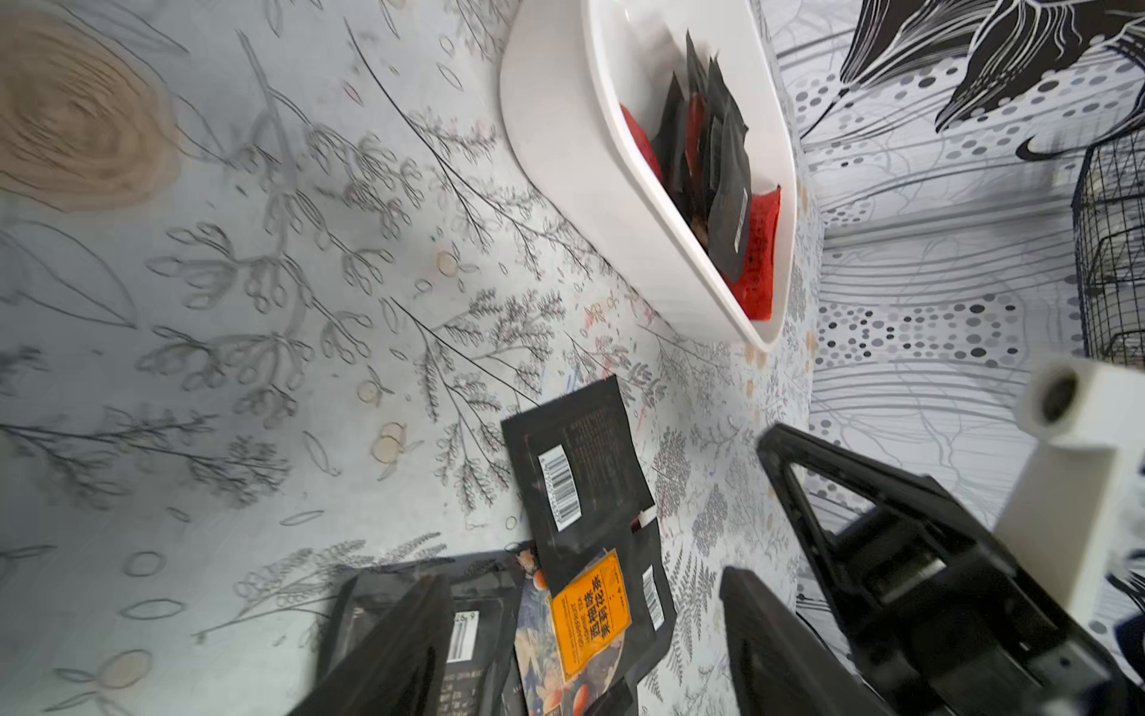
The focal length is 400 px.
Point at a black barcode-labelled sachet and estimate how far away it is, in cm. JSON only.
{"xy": [554, 460], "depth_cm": 20.0}
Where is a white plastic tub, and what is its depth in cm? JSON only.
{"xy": [594, 55], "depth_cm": 12.8}
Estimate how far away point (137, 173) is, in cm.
9.8
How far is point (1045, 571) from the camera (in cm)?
15.3
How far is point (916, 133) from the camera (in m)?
0.57
